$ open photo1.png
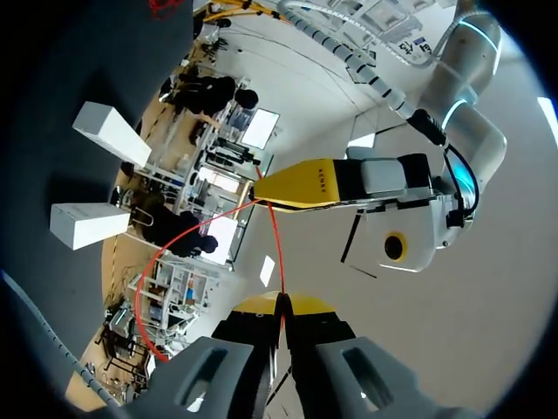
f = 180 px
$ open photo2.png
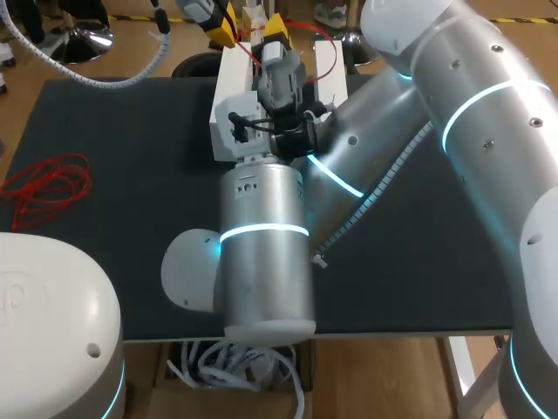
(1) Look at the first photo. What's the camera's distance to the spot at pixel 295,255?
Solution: 315 cm
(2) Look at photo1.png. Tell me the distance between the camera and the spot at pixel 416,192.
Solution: 11 cm
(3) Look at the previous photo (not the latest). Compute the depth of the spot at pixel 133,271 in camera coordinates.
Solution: 226 cm
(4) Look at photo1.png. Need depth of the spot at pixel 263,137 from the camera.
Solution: 239 cm
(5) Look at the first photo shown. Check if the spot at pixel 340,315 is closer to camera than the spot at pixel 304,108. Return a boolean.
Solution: true
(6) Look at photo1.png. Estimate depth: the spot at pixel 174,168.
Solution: 318 cm
